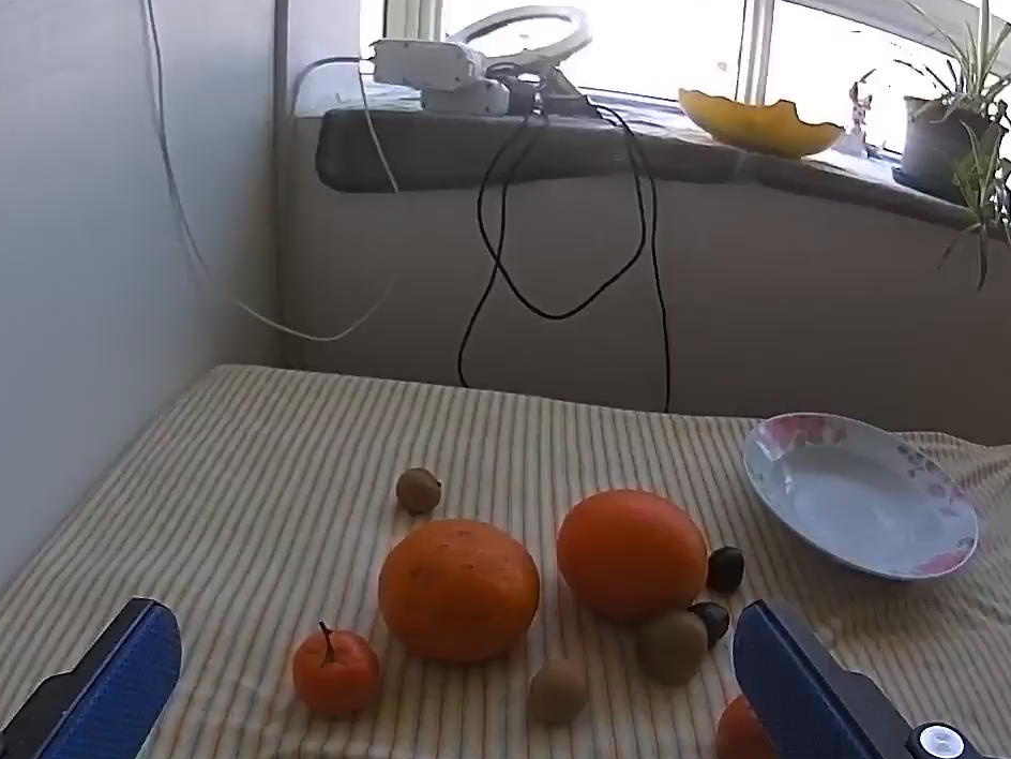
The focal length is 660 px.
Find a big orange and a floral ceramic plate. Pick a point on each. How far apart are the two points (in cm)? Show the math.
Big orange: at (456, 591), depth ≈ 26.7 cm
Floral ceramic plate: at (855, 490), depth ≈ 40.3 cm
Difference in the image plane ≈ 28.0 cm
Depth difference = 40.3 − 26.7 = 13.6 cm
Straight-line distance = √(difference in the image plane² + depth difference²) = √(28.0² + 13.6²) = 31.1 cm
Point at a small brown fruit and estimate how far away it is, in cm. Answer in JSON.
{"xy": [676, 639], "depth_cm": 27.1}
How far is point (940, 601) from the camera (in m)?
0.31
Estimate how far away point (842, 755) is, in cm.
6.5
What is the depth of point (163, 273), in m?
0.45
